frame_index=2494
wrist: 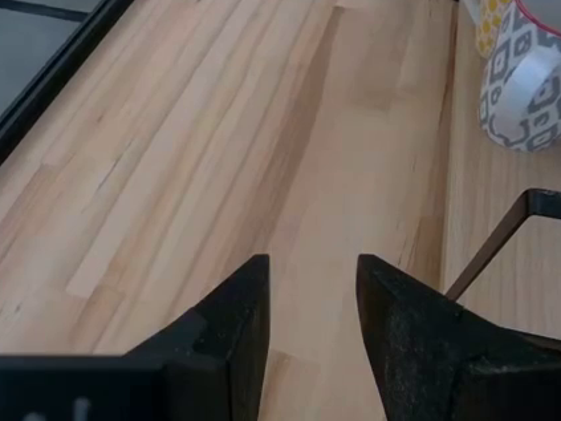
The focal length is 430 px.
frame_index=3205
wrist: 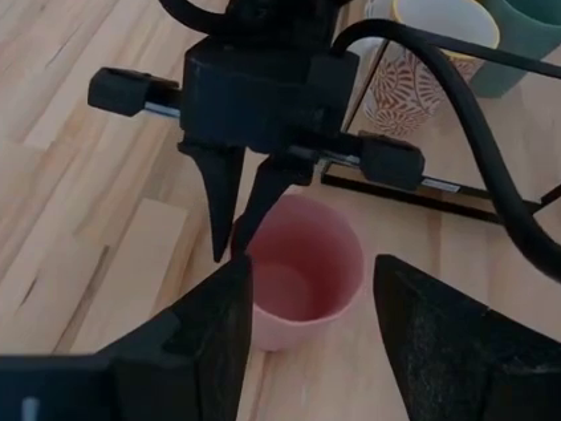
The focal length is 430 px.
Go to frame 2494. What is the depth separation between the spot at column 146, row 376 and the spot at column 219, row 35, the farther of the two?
approximately 0.452 meters

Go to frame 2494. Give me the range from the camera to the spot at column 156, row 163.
approximately 0.396 meters

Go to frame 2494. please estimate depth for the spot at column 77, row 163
approximately 0.402 meters

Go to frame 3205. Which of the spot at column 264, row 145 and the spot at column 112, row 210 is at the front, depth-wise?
the spot at column 264, row 145

